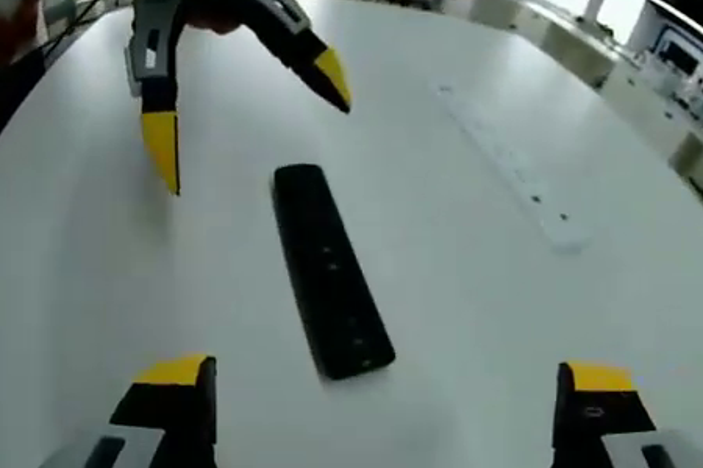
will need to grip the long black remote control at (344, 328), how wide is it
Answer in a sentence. Width-wise, the long black remote control at (344, 328) comes in at 4.0 cm.
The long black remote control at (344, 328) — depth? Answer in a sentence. Measured from the camera, the long black remote control at (344, 328) is 16.3 cm away.
